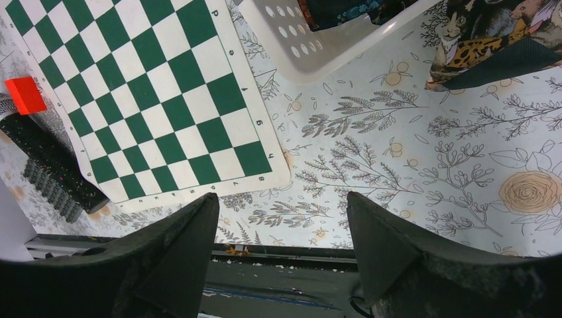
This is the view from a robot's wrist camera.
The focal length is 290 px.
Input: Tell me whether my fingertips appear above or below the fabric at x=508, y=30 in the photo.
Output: Below.
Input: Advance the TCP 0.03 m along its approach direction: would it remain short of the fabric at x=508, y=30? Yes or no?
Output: Yes.
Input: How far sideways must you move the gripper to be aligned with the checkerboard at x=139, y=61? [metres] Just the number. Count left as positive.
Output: +0.165
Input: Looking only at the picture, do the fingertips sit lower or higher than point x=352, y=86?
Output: Lower.
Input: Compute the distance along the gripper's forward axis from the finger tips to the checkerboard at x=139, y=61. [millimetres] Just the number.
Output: 216
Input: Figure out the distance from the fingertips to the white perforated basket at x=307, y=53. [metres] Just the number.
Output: 0.106
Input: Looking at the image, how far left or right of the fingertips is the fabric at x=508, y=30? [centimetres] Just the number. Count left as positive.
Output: -11.0
